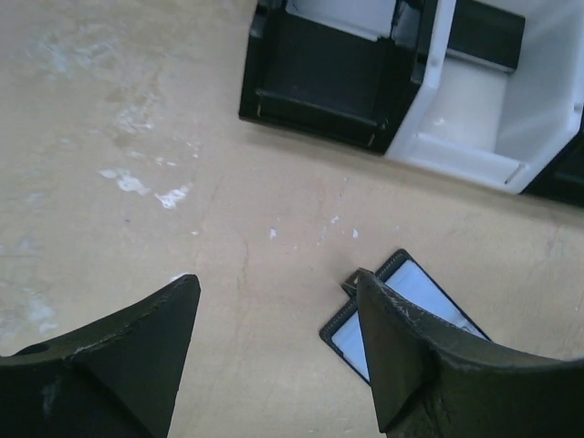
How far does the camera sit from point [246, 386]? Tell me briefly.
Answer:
Close to 291 millimeters.
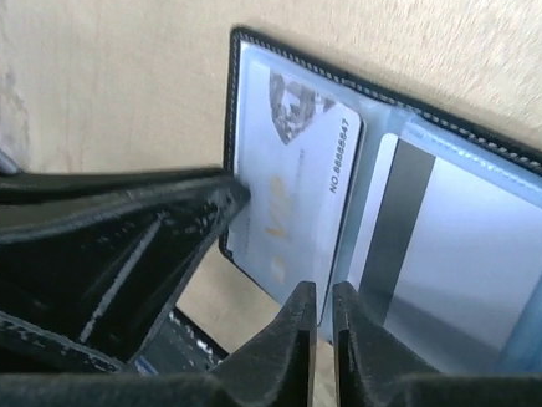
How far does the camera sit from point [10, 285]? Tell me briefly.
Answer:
Close to 161 millimeters.
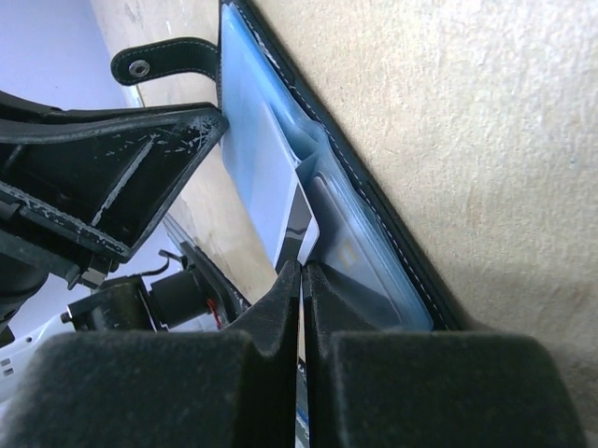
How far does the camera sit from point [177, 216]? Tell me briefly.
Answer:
Close to 549 millimeters.
